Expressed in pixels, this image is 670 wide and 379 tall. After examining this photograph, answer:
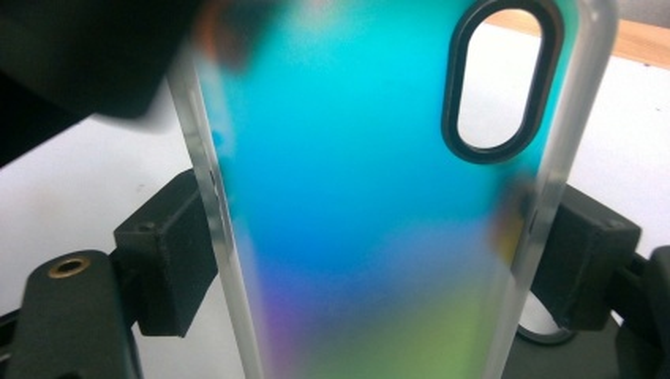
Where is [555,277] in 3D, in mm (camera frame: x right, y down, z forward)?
(50, 20, 78)

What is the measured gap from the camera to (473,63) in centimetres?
32.6

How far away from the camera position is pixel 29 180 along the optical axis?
32.7 centimetres

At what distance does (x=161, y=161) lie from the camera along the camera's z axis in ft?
1.02

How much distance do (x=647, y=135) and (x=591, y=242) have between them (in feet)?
0.82

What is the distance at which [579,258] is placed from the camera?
0.237ft

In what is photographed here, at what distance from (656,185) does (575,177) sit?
0.04m

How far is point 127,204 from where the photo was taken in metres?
0.29

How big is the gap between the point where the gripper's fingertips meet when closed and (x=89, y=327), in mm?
77

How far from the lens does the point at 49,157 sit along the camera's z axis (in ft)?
1.13

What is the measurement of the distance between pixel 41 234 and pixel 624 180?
1.445ft

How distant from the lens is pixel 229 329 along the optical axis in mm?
210

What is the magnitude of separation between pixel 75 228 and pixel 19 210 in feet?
0.23

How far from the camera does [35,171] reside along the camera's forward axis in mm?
334

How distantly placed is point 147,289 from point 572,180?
0.26 metres

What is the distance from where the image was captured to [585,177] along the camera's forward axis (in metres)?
0.23

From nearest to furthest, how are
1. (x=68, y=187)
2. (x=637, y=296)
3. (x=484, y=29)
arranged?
(x=637, y=296) → (x=68, y=187) → (x=484, y=29)

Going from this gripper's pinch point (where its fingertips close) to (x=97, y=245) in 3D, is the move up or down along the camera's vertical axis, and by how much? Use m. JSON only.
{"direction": "down", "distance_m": 0.038}

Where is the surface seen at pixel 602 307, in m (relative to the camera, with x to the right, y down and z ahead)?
(0.060, 0.026, 0.076)

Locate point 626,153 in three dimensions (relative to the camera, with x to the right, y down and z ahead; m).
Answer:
(0.204, -0.025, 0.238)

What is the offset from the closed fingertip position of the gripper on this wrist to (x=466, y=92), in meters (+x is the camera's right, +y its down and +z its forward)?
(0.108, -0.092, 0.191)

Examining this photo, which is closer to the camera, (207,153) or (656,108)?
(207,153)

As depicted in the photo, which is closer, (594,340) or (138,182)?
(594,340)

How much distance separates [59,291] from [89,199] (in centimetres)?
29.0

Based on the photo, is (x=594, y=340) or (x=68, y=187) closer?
(x=594, y=340)

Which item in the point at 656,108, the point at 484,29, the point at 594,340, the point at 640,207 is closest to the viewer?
the point at 594,340

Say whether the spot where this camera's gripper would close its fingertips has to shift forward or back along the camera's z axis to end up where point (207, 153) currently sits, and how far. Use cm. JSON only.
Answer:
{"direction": "back", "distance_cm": 4.3}
